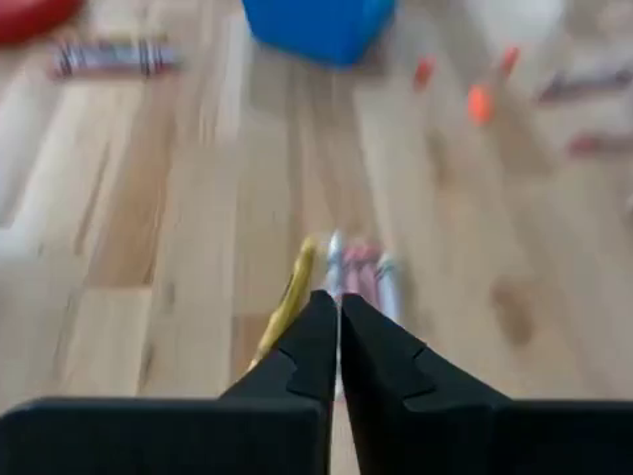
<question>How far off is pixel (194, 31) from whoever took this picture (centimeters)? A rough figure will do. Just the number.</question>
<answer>38</answer>
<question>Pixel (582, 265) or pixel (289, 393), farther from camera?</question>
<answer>pixel (582, 265)</answer>
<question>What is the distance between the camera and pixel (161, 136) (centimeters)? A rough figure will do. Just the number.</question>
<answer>30</answer>
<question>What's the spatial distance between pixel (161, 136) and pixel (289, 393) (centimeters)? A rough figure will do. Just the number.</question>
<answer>28</answer>
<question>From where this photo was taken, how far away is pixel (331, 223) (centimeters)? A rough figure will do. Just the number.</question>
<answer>27</answer>
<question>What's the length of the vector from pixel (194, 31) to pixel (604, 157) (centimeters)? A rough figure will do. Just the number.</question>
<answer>35</answer>
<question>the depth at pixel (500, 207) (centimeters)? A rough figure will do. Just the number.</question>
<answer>28</answer>
